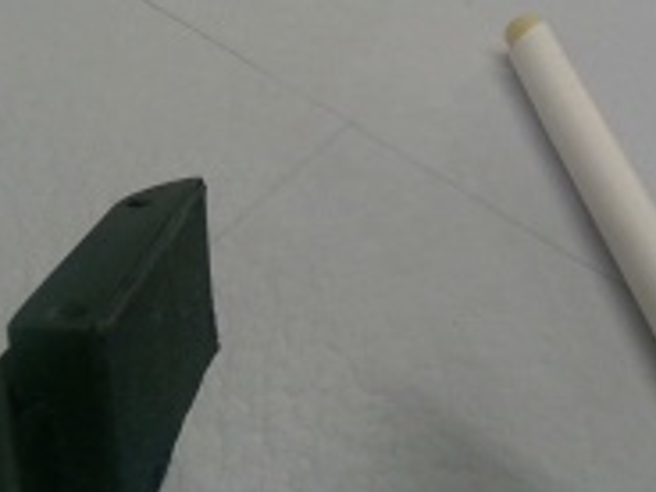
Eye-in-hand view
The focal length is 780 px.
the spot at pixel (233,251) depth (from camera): 0.16 m
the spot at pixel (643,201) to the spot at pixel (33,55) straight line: 0.15 m
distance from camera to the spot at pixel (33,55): 0.20 m
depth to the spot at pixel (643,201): 0.16 m
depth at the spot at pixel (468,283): 0.16 m
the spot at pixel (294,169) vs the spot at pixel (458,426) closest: the spot at pixel (458,426)
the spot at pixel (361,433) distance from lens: 0.14 m
